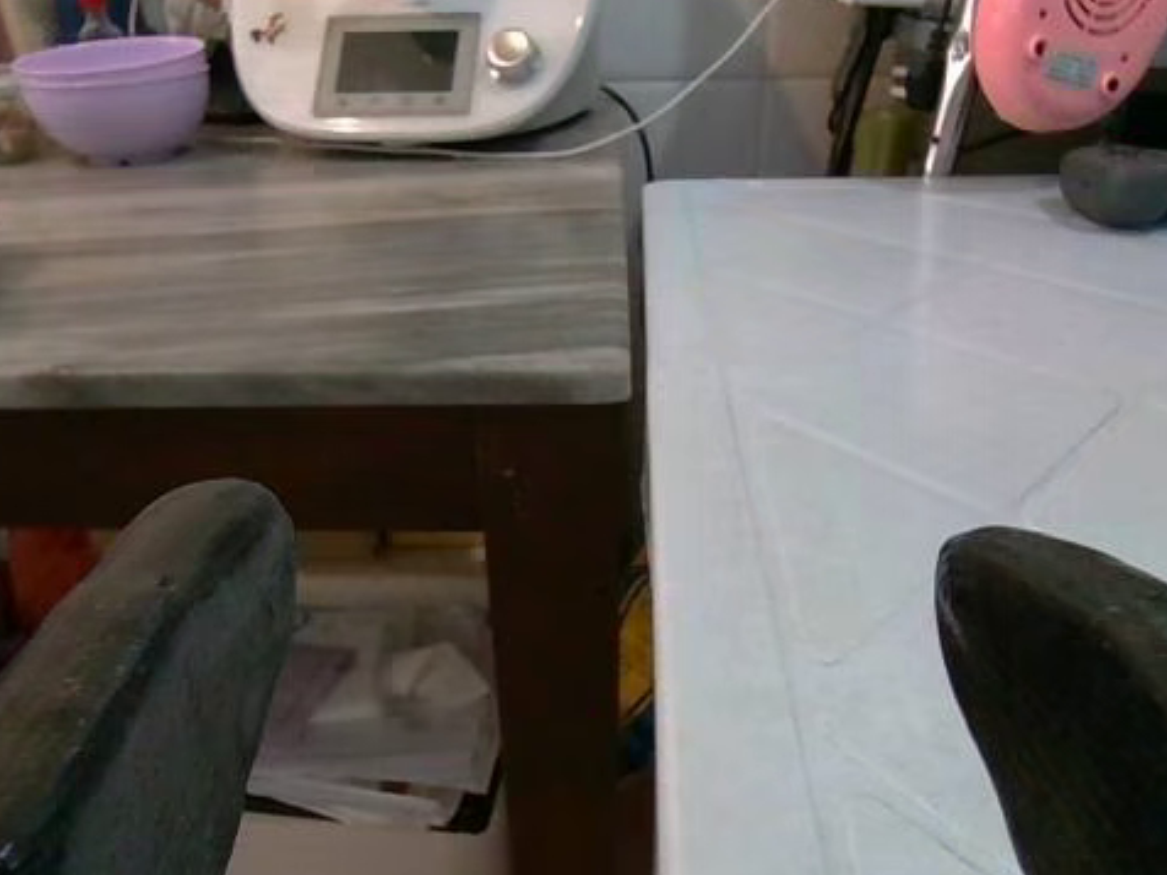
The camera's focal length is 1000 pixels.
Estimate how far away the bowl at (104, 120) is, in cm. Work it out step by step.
True size ≈ 11.8 cm
Endpoints: (40, 124), (201, 115)
Apparent size = sqrt((201 - 40)^2 + (124 - 115)^2) = 161 px
Depth = focal length * true size / apparent size = 1000 * 11.8 / 161 = 73.3 cm
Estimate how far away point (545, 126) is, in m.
0.811
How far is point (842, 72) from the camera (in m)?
0.893
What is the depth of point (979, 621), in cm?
9.3
